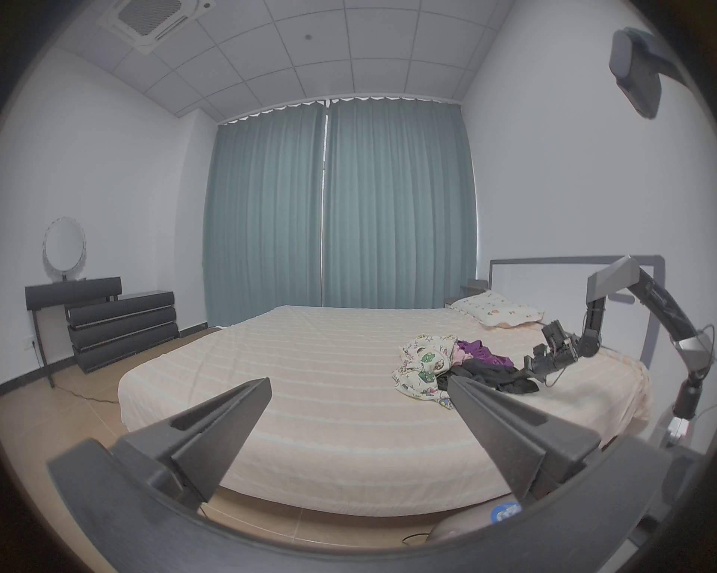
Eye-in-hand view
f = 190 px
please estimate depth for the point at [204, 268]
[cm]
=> I'd estimate 213 cm.
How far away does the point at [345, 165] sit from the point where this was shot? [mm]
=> It's roughly 1905 mm from the lens.
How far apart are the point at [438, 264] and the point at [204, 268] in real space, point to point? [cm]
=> I'd say 288 cm.
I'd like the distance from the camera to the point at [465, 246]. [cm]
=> The camera is 194 cm from the point at [465, 246].
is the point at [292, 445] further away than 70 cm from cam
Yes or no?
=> no
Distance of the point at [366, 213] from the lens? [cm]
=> It's 195 cm away.
